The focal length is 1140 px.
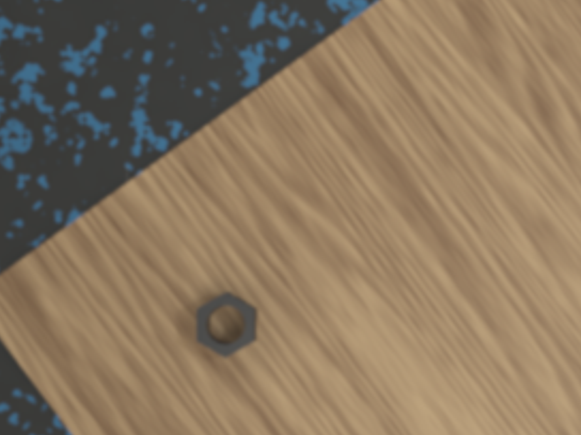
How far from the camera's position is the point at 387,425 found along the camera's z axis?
393mm

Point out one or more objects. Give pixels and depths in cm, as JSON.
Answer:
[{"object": "nut", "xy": [208, 335], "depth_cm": 38.8}]

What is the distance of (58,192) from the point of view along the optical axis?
40.5cm

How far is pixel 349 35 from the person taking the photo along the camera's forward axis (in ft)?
1.318

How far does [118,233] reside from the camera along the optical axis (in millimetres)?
402

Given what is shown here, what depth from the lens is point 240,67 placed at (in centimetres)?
40.4

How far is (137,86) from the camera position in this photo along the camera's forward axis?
0.406 metres
